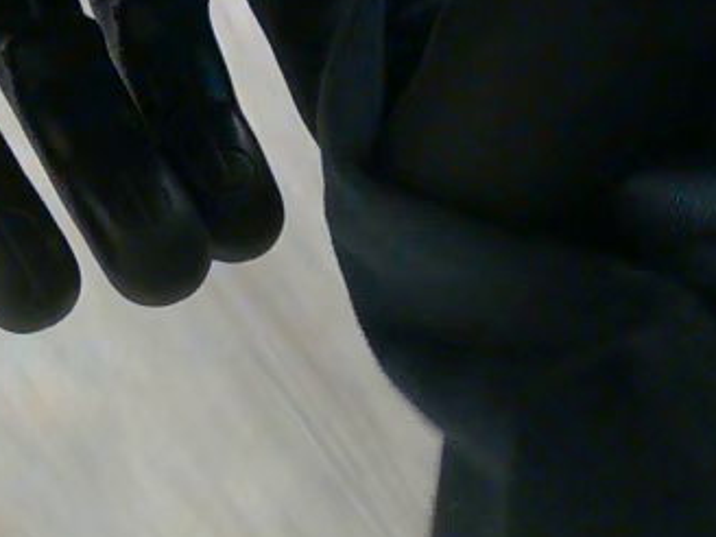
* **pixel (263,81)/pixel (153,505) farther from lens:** pixel (263,81)
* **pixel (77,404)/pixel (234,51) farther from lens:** pixel (234,51)
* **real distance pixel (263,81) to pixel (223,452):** 0.314 meters
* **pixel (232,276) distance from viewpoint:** 0.689 meters
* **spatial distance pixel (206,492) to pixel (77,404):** 0.119 meters
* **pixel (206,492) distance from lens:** 0.642 meters
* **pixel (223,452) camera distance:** 0.654 meters
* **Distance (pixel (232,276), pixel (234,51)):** 0.195 meters
